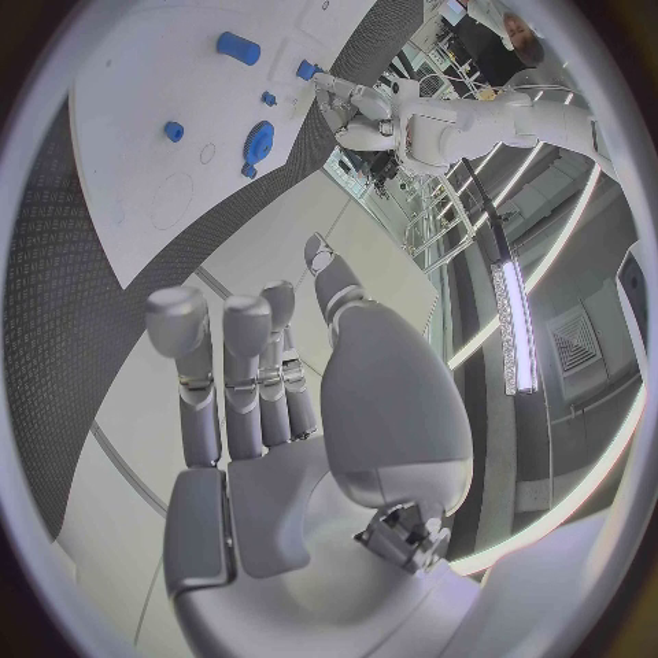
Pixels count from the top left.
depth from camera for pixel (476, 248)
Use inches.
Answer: around 92.4 inches
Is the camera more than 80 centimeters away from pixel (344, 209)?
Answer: yes
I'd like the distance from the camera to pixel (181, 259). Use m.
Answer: around 0.227 meters
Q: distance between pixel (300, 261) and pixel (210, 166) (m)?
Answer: around 0.908 meters
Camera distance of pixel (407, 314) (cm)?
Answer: around 120.4 centimeters
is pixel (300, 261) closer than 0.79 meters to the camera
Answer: no
